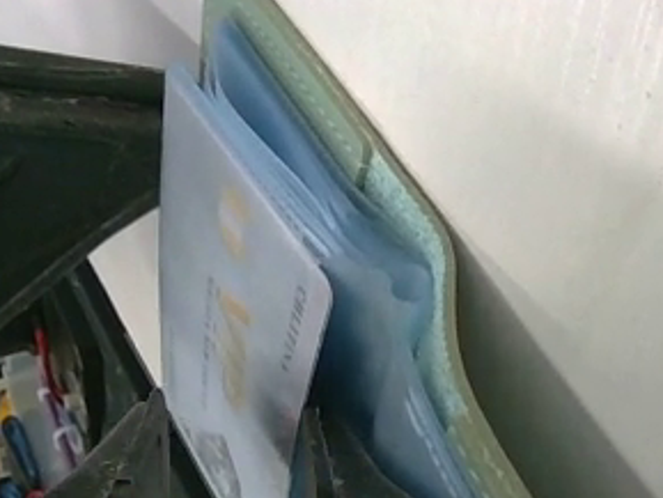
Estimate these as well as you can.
**From the camera's point of view, is the surface at (480, 359) more than 0.051 metres away?
Options: No | Yes**
Yes

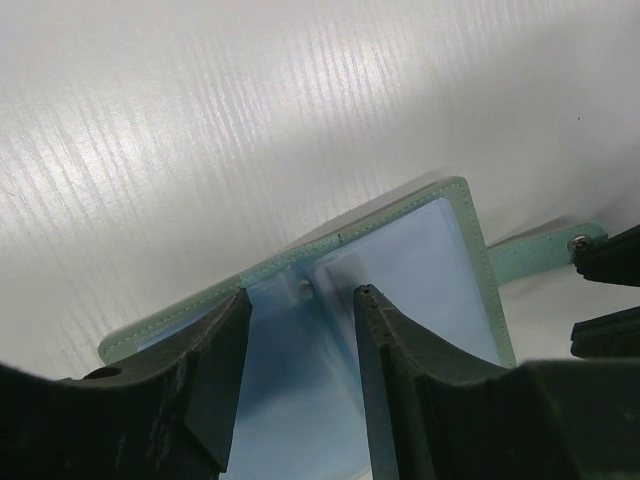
**From the camera's point of view, is the surface at (326, 358) more than 0.2 metres away?
Options: Yes | No**
No

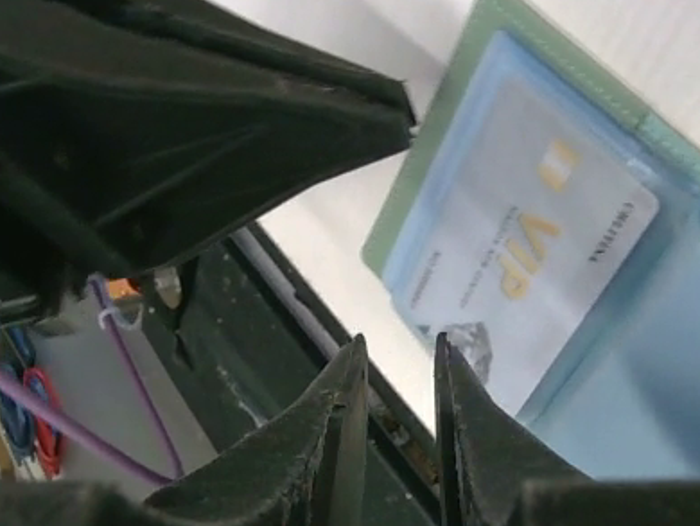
**From the camera's point of view, is the surface at (264, 451) more than 0.06 metres away?
Options: No | Yes**
Yes

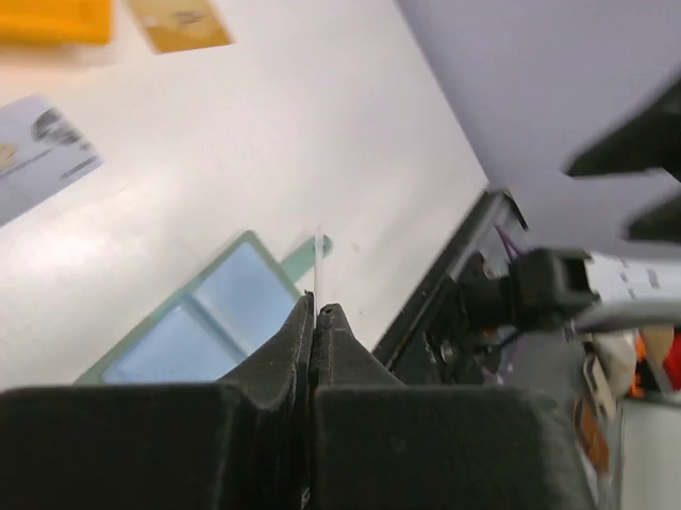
**From the camera's point of view, is the surface at (266, 34) more than 0.6 metres away?
Options: Yes | No**
No

